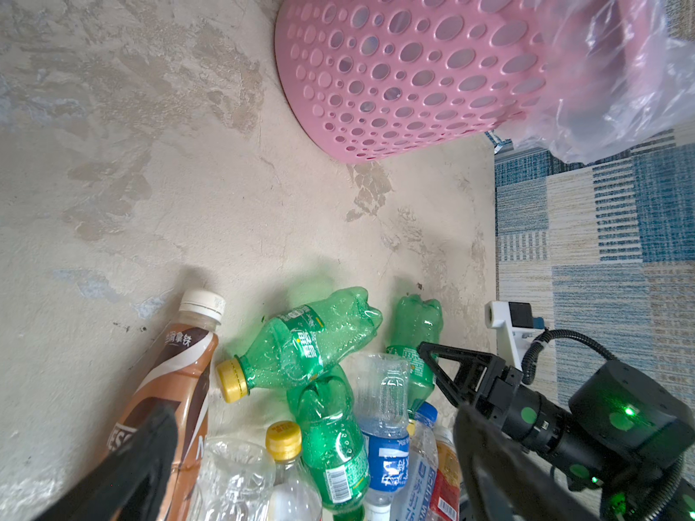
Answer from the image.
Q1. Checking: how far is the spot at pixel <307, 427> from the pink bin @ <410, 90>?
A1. 0.281 meters

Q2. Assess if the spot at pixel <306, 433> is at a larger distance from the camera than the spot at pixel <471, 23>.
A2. yep

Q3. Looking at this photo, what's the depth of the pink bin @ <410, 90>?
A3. 0.239 meters

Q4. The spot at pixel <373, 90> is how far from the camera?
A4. 0.252 meters

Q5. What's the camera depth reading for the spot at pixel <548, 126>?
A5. 0.215 meters

